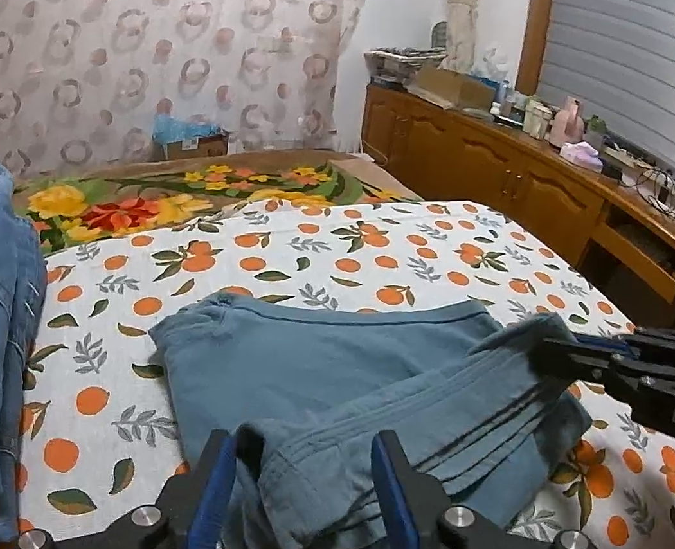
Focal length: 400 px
As far as I can tell, pixel (141, 269) is 282mm from the camera.
Pixel (472, 110) is at a depth of 1645mm.
The camera's distance to pixel (349, 431) comes out to 131mm.
Pixel (501, 533) and pixel (358, 332) differ in depth, and the closer of them is pixel (501, 533).
Of pixel (136, 54) and pixel (330, 280), the one sitting further away is pixel (136, 54).
In the real scene, pixel (136, 54) and pixel (349, 431) are separated by 1951mm, point to point.
